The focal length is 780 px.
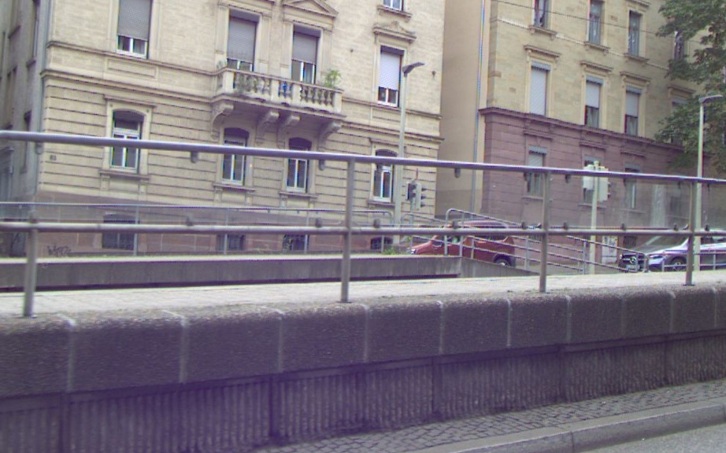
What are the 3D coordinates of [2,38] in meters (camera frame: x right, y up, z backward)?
(-13.34, 6.71, -27.52)

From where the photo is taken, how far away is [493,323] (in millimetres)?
5368

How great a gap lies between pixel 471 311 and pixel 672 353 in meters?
2.32

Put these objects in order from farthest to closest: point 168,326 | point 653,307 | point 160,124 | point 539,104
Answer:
1. point 539,104
2. point 160,124
3. point 653,307
4. point 168,326

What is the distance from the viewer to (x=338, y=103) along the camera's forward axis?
27.2 meters

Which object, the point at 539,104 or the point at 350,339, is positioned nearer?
the point at 350,339

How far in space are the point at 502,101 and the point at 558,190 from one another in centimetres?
472

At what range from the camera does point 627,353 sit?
6272 millimetres

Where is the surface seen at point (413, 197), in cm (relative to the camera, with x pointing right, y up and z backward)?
(169, 96, -2670)

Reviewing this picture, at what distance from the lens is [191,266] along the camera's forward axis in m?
12.5

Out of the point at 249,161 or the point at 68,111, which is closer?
the point at 68,111

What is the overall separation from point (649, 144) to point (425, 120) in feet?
44.0

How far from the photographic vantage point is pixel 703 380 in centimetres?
669

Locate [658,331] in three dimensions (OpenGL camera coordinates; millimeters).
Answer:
(2369, -815, -6520)

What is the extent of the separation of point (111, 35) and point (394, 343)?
66.6 ft

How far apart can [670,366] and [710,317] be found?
57 cm

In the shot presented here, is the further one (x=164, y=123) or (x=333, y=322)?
(x=164, y=123)

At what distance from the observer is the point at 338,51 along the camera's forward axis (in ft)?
89.4

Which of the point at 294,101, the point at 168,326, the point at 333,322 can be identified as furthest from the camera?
the point at 294,101

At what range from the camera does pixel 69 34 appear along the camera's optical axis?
21747 mm

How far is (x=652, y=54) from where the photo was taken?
123 feet

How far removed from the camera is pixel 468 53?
107 ft

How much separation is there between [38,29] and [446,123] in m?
17.2
